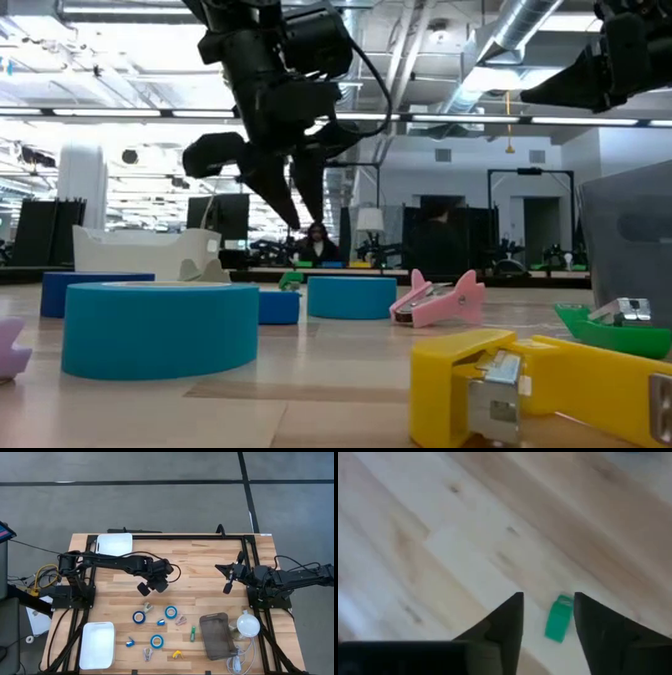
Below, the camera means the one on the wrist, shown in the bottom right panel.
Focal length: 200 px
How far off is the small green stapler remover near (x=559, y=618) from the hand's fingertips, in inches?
About 2.4 inches.
